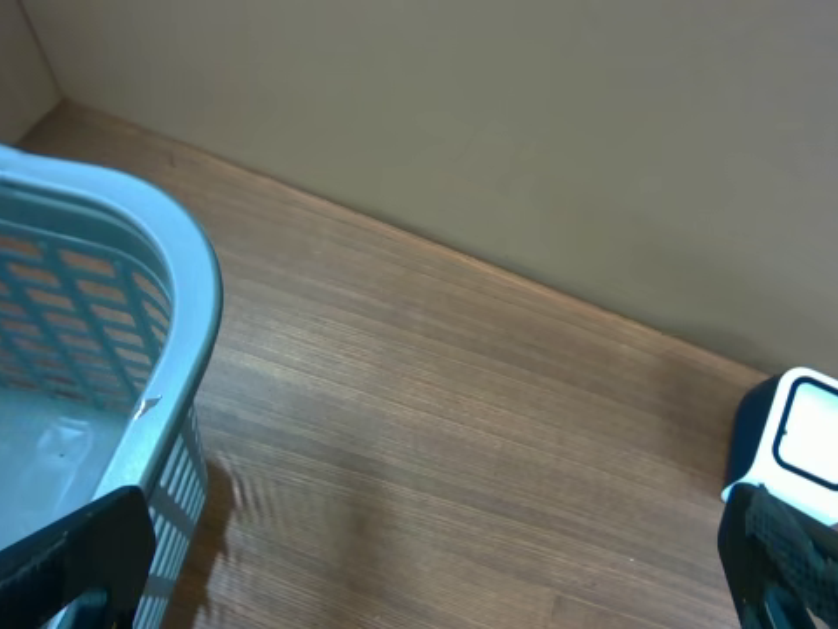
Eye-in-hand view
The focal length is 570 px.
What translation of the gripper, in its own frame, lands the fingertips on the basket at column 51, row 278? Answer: Left 207 millimetres, down 42 millimetres and forward 207 millimetres
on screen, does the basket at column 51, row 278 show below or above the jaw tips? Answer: Above
